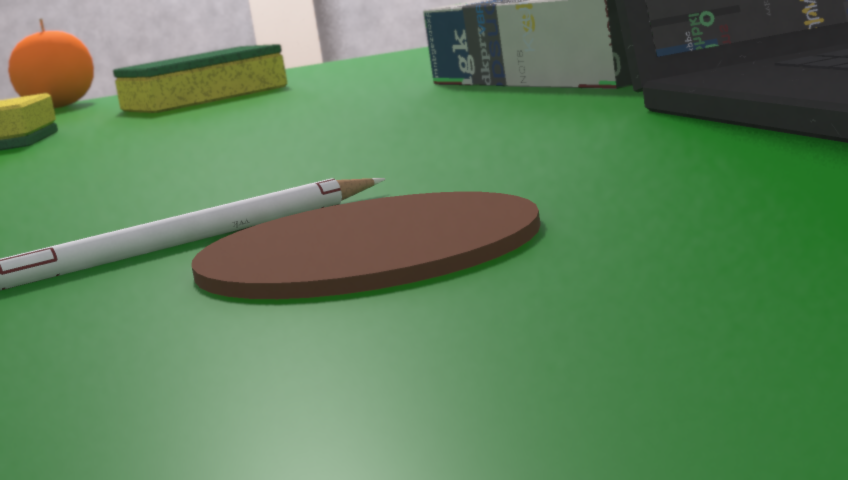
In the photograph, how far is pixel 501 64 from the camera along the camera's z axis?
65.9 centimetres

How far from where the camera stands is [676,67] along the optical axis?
0.501 m

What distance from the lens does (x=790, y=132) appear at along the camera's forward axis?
0.405m

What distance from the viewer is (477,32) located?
0.671m

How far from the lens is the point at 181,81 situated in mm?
814

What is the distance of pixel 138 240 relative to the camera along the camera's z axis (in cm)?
36.6

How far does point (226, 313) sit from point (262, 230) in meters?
0.071

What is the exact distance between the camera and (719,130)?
0.432 m

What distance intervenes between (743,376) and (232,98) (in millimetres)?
665

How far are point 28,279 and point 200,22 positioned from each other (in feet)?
13.697

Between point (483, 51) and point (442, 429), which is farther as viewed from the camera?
point (483, 51)

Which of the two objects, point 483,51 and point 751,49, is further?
point 483,51

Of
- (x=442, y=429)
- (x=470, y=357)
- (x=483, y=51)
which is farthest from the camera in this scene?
(x=483, y=51)

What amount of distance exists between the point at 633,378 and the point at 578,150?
233 mm

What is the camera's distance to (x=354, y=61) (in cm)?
99.2

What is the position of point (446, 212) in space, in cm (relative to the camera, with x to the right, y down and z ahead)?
(0.6, -0.8, 34.5)

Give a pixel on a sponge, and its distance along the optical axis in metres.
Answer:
(200,78), 0.822 metres

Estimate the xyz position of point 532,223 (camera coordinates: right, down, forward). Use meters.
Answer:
(0.028, -0.004, 0.319)
